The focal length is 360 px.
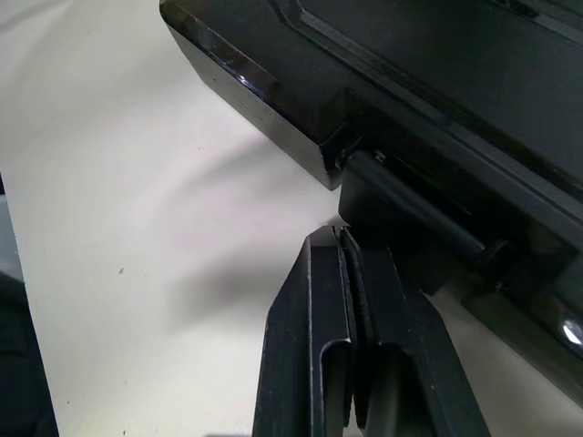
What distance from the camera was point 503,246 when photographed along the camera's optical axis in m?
0.062

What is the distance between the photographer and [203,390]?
0.333ft

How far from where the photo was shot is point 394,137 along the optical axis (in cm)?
6.9

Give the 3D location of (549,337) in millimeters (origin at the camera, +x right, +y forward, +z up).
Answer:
(45, 61, -21)

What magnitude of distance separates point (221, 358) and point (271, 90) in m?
0.074

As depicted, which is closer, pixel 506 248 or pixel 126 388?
pixel 506 248

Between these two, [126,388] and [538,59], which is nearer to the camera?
[538,59]

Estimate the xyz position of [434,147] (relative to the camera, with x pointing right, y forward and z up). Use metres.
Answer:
(0.027, 0.065, 0.013)

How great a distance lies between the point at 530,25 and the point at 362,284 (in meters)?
0.062

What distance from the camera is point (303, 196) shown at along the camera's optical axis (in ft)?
0.370

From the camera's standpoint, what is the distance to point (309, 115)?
0.244ft

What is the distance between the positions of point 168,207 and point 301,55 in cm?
7.2

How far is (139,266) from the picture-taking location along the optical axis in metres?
0.119

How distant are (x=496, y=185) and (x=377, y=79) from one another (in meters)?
0.030

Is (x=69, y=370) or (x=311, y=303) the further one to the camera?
(x=69, y=370)

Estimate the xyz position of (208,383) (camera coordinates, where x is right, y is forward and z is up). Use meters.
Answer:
(-0.022, 0.102, -0.047)

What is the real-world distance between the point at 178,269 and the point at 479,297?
0.085 metres

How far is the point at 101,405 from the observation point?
10.8cm

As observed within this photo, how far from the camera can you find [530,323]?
0.063 metres

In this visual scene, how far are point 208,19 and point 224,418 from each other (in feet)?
0.344

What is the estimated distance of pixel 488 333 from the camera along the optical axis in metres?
0.087
